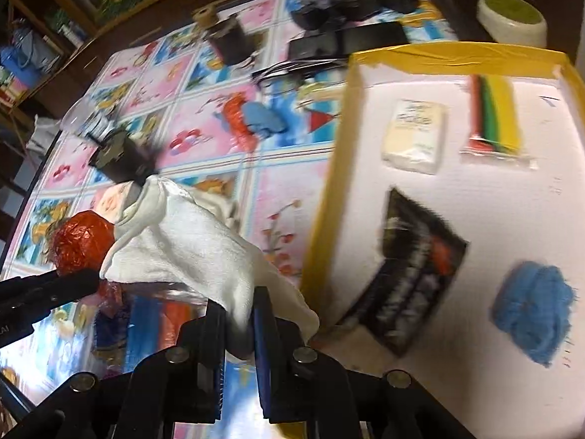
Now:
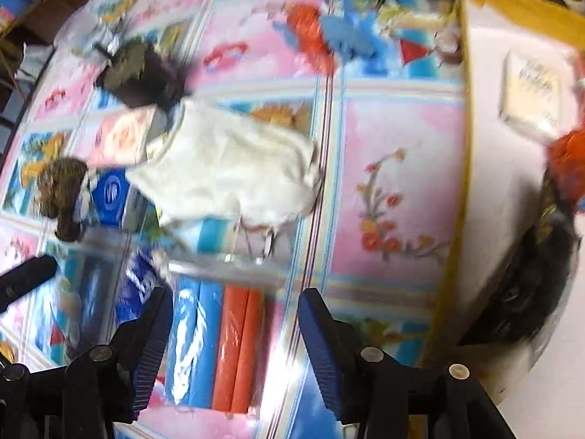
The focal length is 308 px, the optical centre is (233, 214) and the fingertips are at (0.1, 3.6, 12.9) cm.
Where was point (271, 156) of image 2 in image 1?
[202, 216]
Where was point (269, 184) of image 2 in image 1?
[196, 234]
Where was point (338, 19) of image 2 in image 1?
[261, 104]
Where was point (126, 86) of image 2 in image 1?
[109, 166]
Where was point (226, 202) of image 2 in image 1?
[168, 249]
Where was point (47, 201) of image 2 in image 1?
[53, 250]
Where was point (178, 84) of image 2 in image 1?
[150, 164]
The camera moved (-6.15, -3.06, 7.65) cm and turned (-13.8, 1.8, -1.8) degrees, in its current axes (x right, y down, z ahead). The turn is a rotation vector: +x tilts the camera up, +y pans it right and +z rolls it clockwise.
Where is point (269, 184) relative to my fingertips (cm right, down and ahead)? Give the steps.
Match in image 1: (196, 234)
Lens distortion: small
With the camera's turn undone = (196, 234) rotated by (13.8, -1.8, 1.8) degrees = (186, 158)
Parallax in x = 186 - 269 = -83 px
Pixels from centre = 186 - 233 = -47 px
Depth = (focal length * move right - pixels from centre * move ahead) / parallax = (308 * (-6.15) - (-47) * 7.65) / (-83) = (-1894.2 - (-359.55)) / (-83) = -1534.65 / (-83) = 18.5 cm
Right of the camera = (x - centre x) * depth / focal length = (269 - 233) * 18.5 / 308 = 2.2 cm
Down from the camera = (y - centre y) * depth / focal length = (184 - 214) * 18.5 / 308 = -1.8 cm
Offset = (right, down, depth) - fingertips = (2.2, -1.8, 18.5) - (0.1, 3.6, 12.9) = (2.1, -5.4, 5.6) cm
Would closing now pinch that exact spot? no
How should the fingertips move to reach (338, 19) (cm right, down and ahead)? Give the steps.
Match in image 1: (261, 104)
Lens distortion: too large to triangulate
Depth ≈ 19.0 cm
Right of the camera ≈ 8.0 cm
Down from the camera ≈ -14.8 cm
Offset = (right, down, depth) - fingertips = (8.0, -14.8, 19.0) - (0.1, 3.6, 12.9) = (7.9, -18.4, 6.1) cm
Would closing now pinch that exact spot? no
